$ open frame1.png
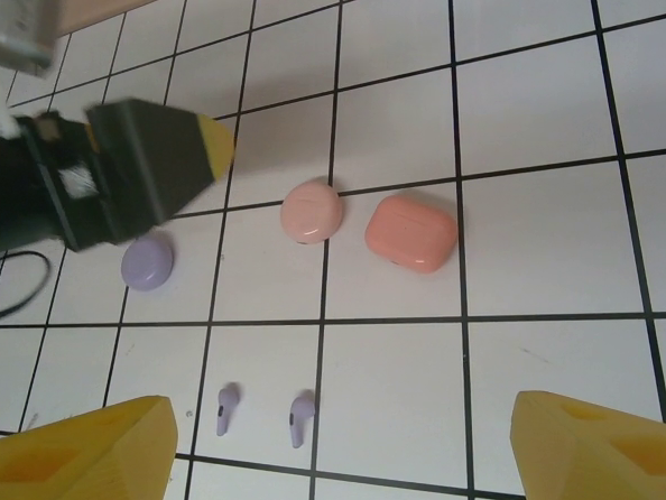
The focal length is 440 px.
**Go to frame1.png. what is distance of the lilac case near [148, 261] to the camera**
383 mm.

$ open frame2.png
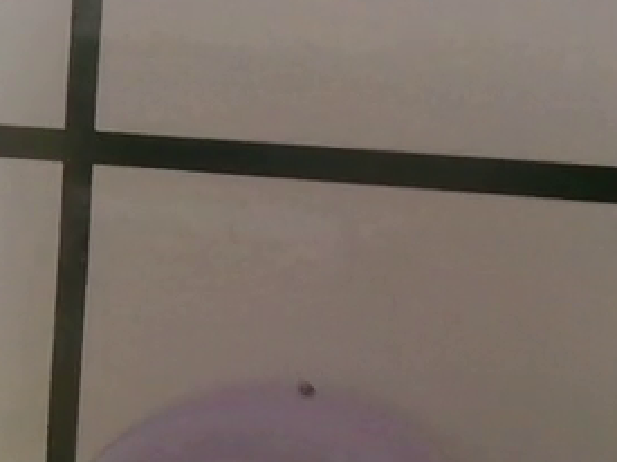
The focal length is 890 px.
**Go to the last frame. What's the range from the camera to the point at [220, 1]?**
Roughly 103 mm.

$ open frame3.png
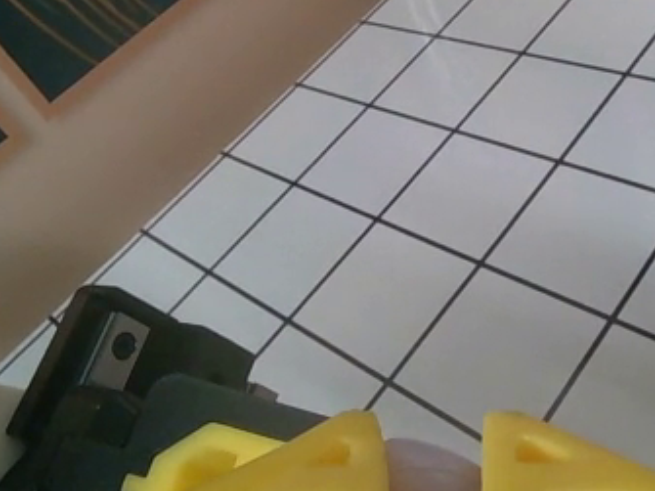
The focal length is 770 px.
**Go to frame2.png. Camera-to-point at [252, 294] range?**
It's roughly 104 mm from the lens.

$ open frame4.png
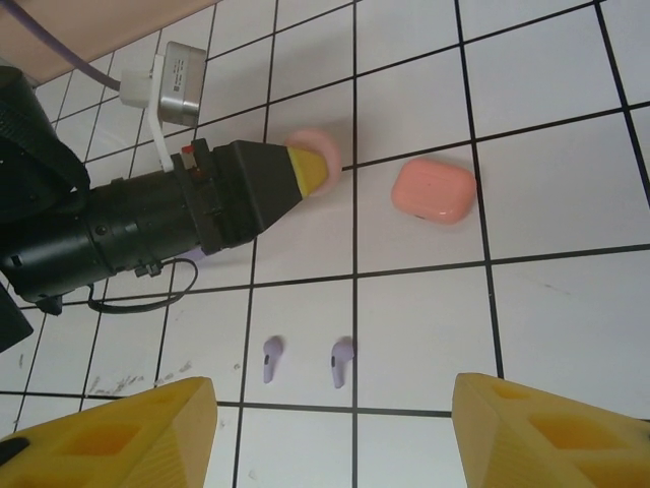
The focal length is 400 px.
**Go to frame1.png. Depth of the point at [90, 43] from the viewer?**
Around 573 mm.

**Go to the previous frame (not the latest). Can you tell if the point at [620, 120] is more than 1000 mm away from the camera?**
No

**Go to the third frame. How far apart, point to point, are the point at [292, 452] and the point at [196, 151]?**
My estimate is 685 mm.

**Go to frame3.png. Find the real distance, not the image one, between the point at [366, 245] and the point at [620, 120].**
I'd say 208 mm.

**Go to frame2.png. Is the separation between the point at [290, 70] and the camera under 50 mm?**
No

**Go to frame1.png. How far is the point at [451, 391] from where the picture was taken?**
Approximately 272 mm.

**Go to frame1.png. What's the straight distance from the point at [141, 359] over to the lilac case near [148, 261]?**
My estimate is 83 mm.

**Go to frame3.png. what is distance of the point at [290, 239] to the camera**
Maybe 610 mm.

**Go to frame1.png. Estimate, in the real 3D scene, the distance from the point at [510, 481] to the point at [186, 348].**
Estimated: 252 mm.

